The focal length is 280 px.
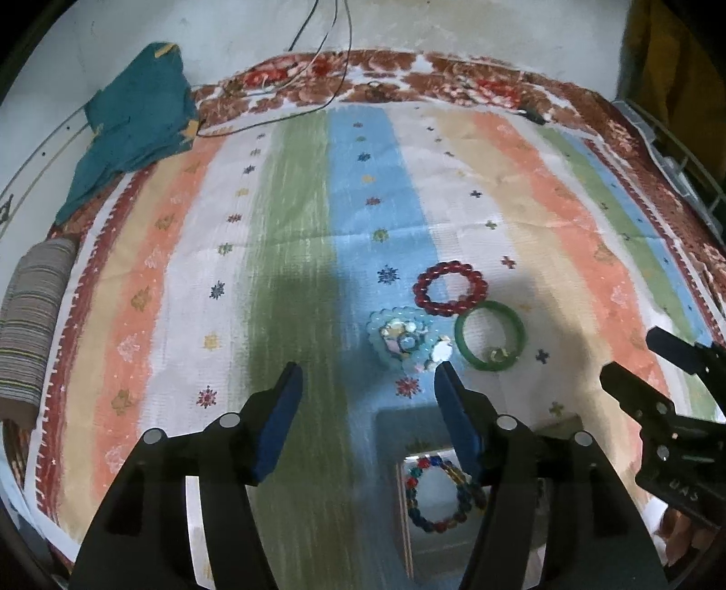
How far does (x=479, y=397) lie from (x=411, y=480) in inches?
5.76

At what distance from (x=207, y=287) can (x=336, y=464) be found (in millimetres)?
230

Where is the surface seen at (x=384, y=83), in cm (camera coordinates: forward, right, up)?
(56.7, 4.4, 56.2)

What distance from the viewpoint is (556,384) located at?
223 millimetres

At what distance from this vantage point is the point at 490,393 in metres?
0.23

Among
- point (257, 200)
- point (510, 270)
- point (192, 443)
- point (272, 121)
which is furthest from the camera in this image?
point (272, 121)

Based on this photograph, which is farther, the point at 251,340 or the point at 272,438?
the point at 251,340

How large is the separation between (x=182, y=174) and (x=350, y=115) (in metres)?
0.36

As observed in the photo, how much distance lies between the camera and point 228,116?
0.52 m

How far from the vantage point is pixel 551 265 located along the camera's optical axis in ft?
0.96

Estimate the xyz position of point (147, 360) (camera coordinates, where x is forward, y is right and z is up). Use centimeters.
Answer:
(23.2, -24.3, -6.7)

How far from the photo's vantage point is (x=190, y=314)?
0.859 feet

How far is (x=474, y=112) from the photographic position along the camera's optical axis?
0.52m

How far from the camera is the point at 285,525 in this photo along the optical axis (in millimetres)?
161

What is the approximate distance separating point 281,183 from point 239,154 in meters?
0.15

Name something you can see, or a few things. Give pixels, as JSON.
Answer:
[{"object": "multicoloured bead bracelet", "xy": [438, 494]}, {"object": "tin", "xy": [435, 553]}, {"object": "grey striped roll", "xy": [32, 317]}, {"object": "yellow garment", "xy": [671, 68]}]

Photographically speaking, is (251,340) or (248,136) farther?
(248,136)

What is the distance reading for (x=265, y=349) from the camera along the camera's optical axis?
24.5 cm
